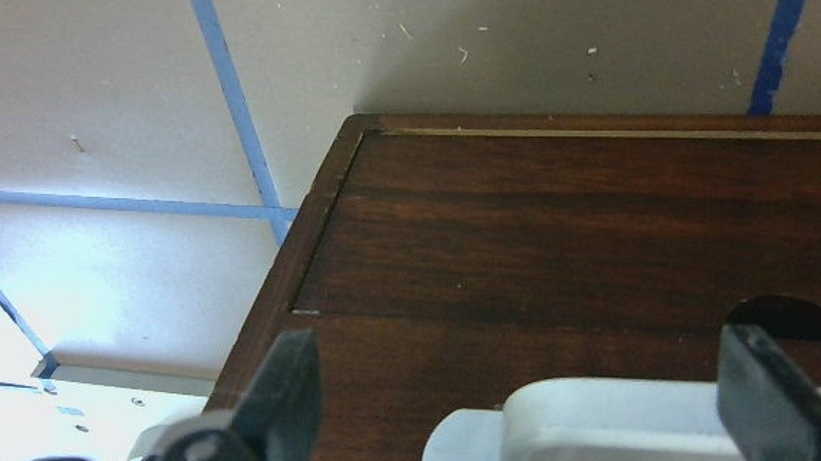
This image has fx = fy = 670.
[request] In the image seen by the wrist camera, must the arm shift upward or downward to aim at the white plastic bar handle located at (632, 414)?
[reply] down
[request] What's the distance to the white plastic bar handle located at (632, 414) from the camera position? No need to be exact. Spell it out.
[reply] six inches
